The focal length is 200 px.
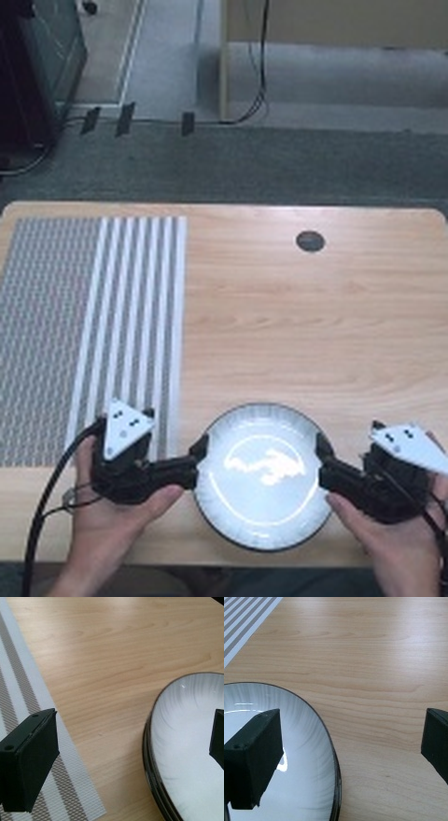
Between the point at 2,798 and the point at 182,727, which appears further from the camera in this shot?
the point at 182,727

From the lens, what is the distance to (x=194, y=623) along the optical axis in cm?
38.5

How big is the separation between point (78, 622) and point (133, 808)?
269 millimetres

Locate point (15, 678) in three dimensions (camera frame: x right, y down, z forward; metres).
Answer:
(-0.103, -0.033, 0.219)

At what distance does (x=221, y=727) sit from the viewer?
8.9 cm

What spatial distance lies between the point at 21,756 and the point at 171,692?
5.70 inches

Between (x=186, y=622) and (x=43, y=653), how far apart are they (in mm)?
278

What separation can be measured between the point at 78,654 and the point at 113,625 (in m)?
0.099

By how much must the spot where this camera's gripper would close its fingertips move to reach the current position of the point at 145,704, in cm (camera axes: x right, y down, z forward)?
(2.5, -1.2, 11.6)

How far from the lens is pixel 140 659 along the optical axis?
281 mm

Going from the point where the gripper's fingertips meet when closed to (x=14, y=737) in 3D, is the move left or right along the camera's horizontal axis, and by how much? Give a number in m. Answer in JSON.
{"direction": "left", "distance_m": 0.047}

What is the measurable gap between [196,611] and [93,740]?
38.4 centimetres

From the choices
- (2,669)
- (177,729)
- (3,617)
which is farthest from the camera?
(3,617)

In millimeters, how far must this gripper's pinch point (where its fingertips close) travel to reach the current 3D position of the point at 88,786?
80

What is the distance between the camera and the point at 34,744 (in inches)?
2.93

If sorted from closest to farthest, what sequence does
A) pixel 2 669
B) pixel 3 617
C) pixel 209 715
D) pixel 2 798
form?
pixel 2 798 → pixel 209 715 → pixel 2 669 → pixel 3 617

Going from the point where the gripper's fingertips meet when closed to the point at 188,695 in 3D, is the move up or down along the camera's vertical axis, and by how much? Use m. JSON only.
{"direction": "up", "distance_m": 0.021}

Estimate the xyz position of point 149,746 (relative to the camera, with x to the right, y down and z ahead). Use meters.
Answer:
(0.025, 0.025, 0.137)

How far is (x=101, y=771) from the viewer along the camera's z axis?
0.563 feet

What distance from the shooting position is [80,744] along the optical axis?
0.184 metres

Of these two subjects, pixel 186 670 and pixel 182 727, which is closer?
pixel 182 727

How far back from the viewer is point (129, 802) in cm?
16.0

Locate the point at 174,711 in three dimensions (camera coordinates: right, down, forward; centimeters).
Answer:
(5.7, 0.2, 18.5)

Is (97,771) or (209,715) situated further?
(209,715)

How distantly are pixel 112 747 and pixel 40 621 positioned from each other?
0.220 m

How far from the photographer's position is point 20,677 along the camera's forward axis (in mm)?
221

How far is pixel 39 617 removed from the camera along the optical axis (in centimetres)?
30.2
